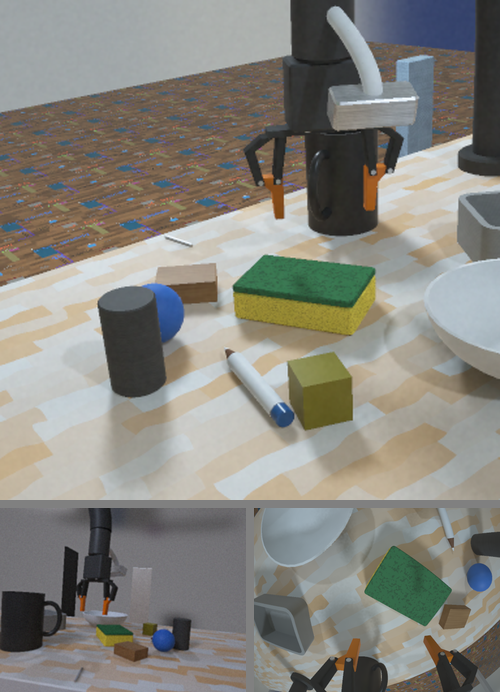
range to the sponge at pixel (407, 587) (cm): 14.2
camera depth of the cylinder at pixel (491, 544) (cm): 9.7
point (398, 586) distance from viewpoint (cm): 14.2
